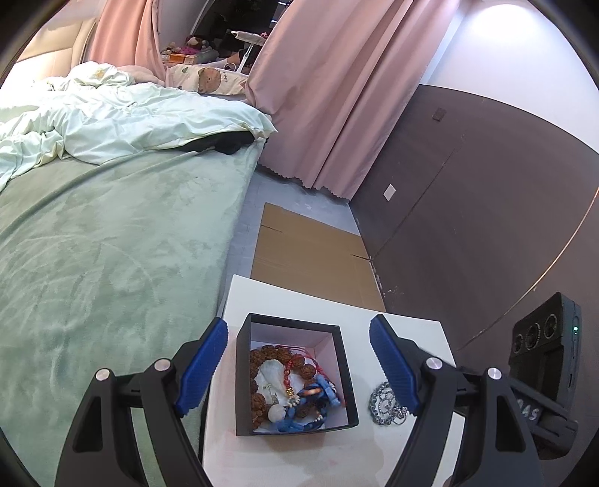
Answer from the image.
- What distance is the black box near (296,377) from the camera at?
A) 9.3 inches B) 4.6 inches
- A
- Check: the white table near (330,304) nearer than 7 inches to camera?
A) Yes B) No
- B
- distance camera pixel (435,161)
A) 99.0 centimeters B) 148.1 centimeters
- A
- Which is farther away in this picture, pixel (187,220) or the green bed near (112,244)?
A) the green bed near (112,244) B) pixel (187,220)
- B
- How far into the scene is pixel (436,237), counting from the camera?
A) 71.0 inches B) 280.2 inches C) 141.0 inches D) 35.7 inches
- D
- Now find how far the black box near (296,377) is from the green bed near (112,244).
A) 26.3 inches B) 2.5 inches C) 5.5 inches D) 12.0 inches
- D
